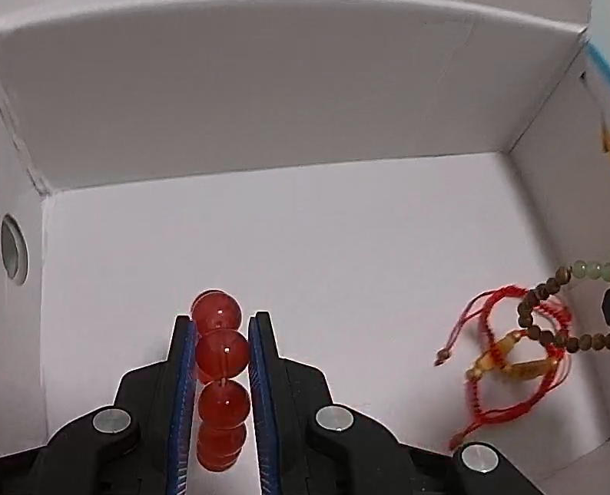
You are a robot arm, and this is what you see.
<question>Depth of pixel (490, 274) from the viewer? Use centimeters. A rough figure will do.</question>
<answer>Close to 28 cm.</answer>
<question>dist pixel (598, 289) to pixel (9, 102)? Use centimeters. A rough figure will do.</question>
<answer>approx 35 cm</answer>
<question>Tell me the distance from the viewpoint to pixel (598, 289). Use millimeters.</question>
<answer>Its depth is about 261 mm.</answer>
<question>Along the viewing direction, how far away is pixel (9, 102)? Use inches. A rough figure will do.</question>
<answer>The camera is 7 in from pixel (9, 102).</answer>
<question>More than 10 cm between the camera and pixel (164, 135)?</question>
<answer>yes</answer>
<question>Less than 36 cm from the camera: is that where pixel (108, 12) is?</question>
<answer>yes</answer>
